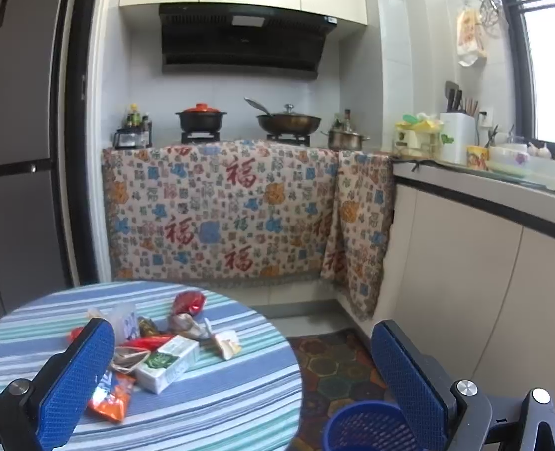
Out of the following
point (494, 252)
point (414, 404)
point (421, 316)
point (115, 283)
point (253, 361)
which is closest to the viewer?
point (414, 404)

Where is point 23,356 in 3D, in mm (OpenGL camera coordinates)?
(-481, -254, -402)

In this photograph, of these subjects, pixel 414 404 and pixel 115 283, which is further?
pixel 115 283

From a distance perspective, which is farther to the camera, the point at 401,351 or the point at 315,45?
the point at 315,45

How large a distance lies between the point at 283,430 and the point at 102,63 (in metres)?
1.343

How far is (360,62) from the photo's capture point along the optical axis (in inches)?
61.58

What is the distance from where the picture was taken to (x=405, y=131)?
1334mm

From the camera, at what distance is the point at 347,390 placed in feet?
3.385

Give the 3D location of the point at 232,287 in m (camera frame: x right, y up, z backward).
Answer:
(-0.200, -0.280, -1.367)

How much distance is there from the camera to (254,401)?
427 millimetres

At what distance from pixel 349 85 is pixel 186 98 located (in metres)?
0.979

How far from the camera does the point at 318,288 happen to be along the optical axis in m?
1.486

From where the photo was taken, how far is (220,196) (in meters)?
1.225

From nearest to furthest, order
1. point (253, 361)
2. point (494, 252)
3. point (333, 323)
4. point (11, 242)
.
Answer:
point (253, 361) < point (494, 252) < point (11, 242) < point (333, 323)

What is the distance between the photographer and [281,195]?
1.288 metres

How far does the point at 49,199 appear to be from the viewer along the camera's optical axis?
101.2 centimetres

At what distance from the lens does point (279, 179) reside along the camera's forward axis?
1268mm

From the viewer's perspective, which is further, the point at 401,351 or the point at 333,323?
the point at 333,323

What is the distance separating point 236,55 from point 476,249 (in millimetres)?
1507

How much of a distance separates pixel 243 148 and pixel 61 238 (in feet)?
2.814

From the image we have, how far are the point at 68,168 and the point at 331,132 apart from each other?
1165 mm

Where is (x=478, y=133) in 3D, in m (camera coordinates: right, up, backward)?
(0.933, 0.421, -1.153)

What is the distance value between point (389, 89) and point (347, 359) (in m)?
1.297
